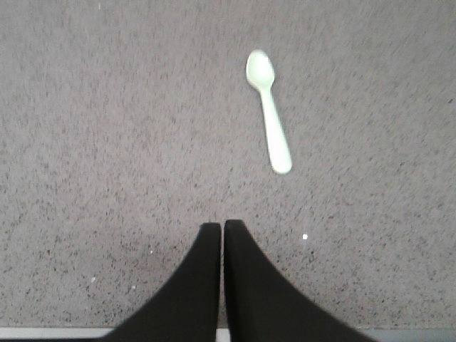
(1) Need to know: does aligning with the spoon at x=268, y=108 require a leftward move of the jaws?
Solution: No
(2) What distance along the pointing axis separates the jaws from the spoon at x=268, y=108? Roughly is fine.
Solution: 278 mm
